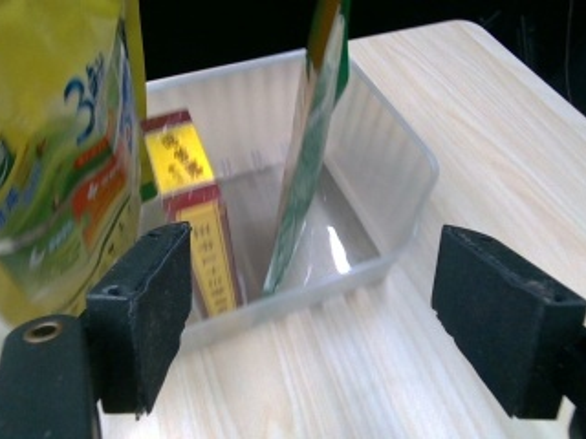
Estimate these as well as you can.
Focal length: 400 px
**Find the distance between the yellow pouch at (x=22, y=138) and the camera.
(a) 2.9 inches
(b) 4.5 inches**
(b) 4.5 inches

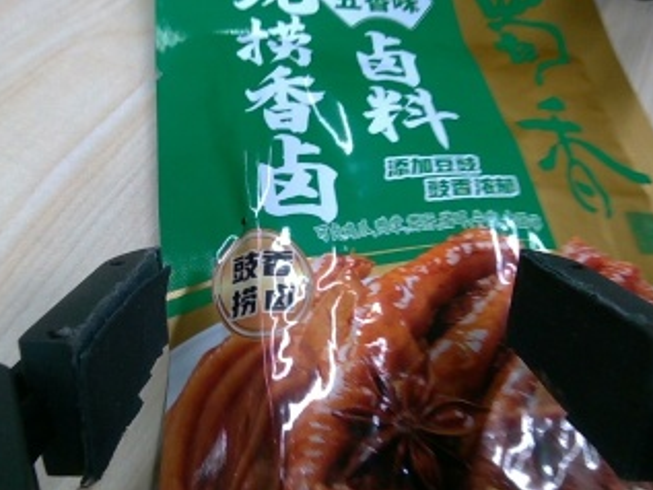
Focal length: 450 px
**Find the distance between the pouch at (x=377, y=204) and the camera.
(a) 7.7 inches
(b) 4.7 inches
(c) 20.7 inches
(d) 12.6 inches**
(b) 4.7 inches

